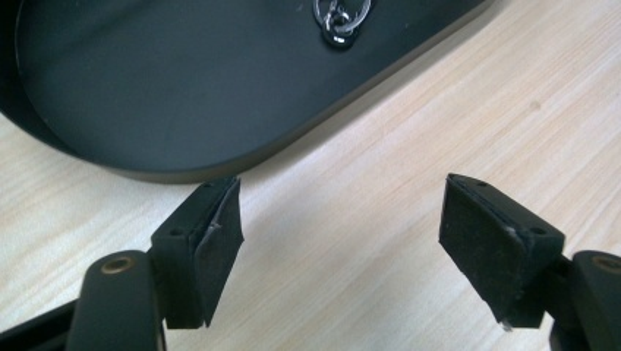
When the point at 570,28 and the point at 138,171 are compared by distance to the camera, the closer is the point at 138,171.
The vector from the point at 148,234 to the point at 135,141 has a length of 43 millimeters.
The estimated depth of the point at 131,81 from the camera is 150 millimeters.
Measured from the camera, the point at 148,234 is 140 millimeters away.
The Euclidean distance from the point at 138,171 to the point at 202,98 measures 47 millimeters.
Measured from the camera, the point at 141,183 is 144 millimeters away.
